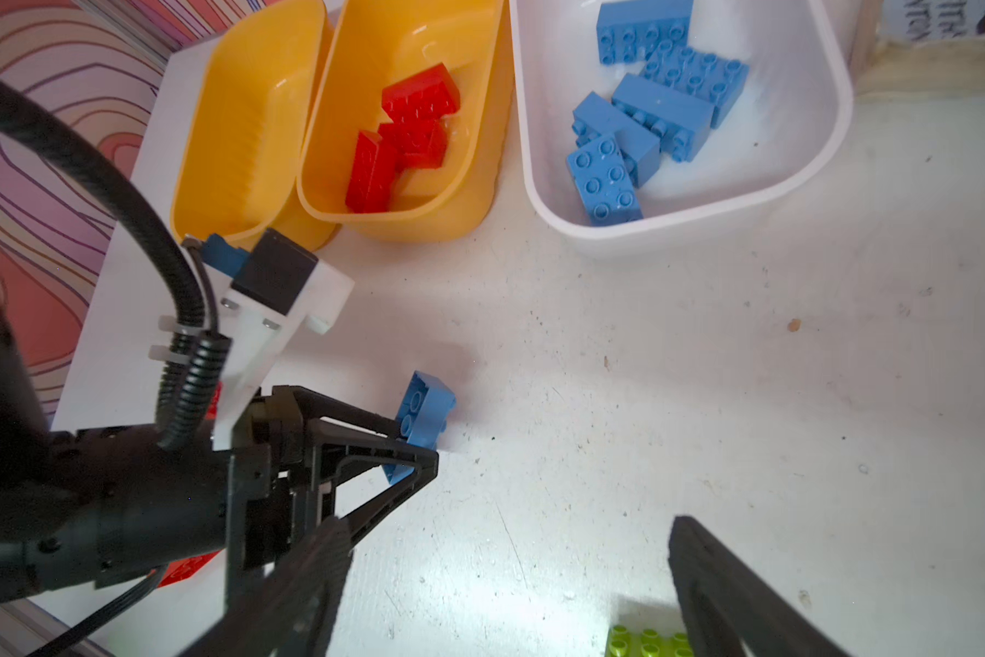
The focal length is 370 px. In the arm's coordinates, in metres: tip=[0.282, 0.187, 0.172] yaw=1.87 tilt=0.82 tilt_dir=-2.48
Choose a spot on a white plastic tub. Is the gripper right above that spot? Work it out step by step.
White plastic tub: pixel (682, 228)
Spot straight below the gripper: (588, 478)
Error right in the image ≈ 0.068 m
Error up in the image ≈ 0.126 m
Image right, in the arm's axes = (cos(yaw), sin(yaw)) = (cos(1.87), sin(1.87)) = (-0.295, 0.956)
Image up, in the arm's axes = (-sin(yaw), cos(yaw)) = (-0.956, -0.295)
Move = error right × image right + error up × image up = 0.068 × (-0.295, 0.956) + 0.126 × (-0.956, -0.295) = (-0.141, 0.028) m
New position = tip + move = (0.282, 0.187) + (-0.141, 0.028) = (0.141, 0.215) m
Distance to move = √((-0.141)² + 0.028²) = 0.144 m
Lined up (within 0.02 m)? 0.144 ≥ 0.02, so no
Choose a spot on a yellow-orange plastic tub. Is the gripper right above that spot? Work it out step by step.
Yellow-orange plastic tub: pixel (483, 170)
Spot straight below the gripper: (588, 478)
Error right in the image ≈ -0.054 m
Error up in the image ≈ 0.201 m
Image right, in the arm's axes = (cos(yaw), sin(yaw)) = (cos(1.87), sin(1.87)) = (-0.295, 0.956)
Image up, in the arm's axes = (-sin(yaw), cos(yaw)) = (-0.956, -0.295)
Move = error right × image right + error up × image up = -0.054 × (-0.295, 0.956) + 0.201 × (-0.956, -0.295) = (-0.176, -0.111) m
New position = tip + move = (0.282, 0.187) + (-0.176, -0.111) = (0.106, 0.076) m
Distance to move = √((-0.176)² + (-0.111)²) = 0.208 m
Lined up (within 0.02 m)? 0.208 ≥ 0.02, so no
